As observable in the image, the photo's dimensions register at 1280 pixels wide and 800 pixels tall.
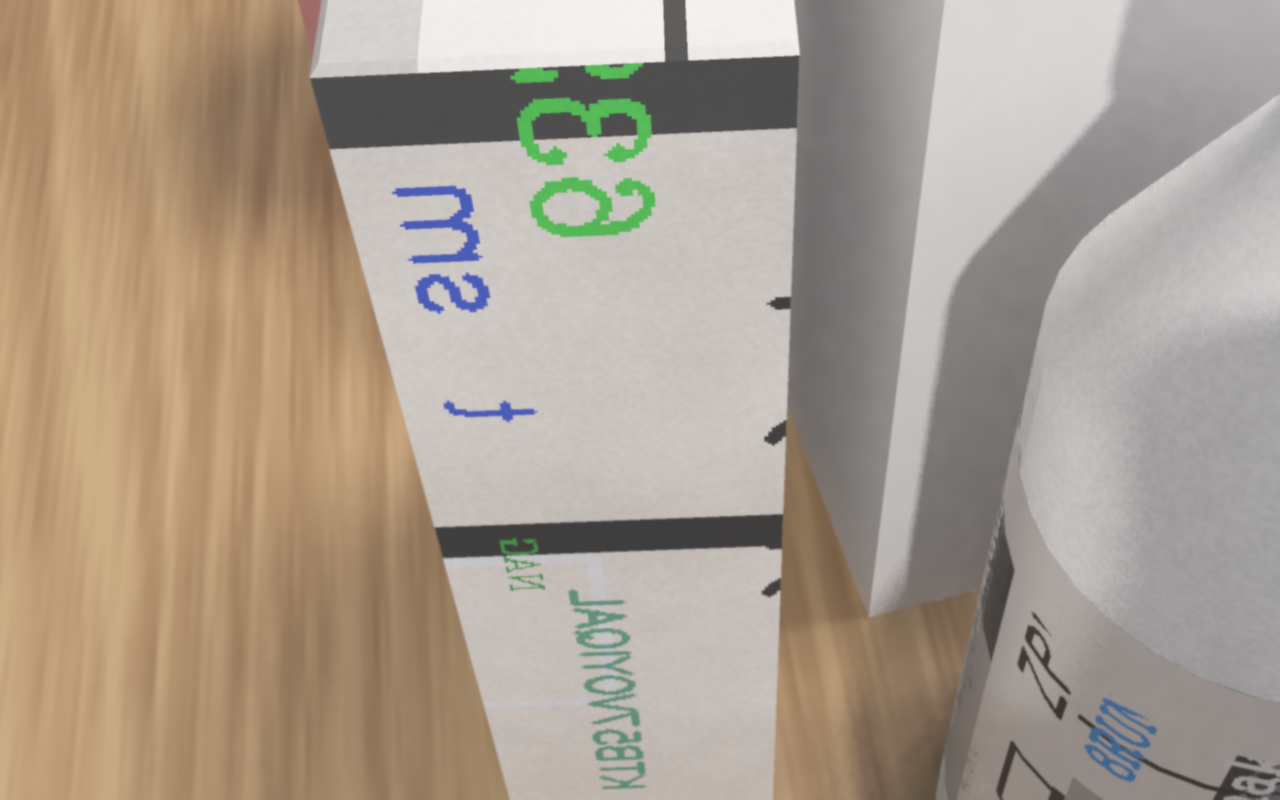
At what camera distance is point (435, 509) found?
188mm

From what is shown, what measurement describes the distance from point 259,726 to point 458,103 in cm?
18.1

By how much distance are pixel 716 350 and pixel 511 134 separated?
3.5 cm

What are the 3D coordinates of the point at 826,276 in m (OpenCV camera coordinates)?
(0.030, -0.020, 0.270)

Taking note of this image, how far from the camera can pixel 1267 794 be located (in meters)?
0.19

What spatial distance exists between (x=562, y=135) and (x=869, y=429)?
0.13 m

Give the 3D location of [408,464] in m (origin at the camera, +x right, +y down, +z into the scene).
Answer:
(-0.045, 0.013, 0.323)

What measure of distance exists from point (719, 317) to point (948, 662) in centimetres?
14.9

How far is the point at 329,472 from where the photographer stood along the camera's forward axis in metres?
0.32

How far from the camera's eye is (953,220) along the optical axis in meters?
0.22

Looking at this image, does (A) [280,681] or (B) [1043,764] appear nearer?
(B) [1043,764]

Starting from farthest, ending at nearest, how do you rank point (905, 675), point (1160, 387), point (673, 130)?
1. point (905, 675)
2. point (1160, 387)
3. point (673, 130)

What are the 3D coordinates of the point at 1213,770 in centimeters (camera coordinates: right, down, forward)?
(6.5, 4.2, 18.7)

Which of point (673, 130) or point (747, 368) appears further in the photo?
point (747, 368)

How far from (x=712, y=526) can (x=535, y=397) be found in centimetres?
3.2

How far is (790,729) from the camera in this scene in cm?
28.6

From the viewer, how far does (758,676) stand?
0.726ft

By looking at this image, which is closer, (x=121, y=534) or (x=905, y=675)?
(x=905, y=675)

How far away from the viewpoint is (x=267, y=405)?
33.4cm

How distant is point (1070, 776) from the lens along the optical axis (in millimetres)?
208

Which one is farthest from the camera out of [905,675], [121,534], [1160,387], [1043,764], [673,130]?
[121,534]

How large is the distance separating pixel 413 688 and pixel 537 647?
0.284 feet

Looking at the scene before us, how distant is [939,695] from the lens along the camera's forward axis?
288 mm
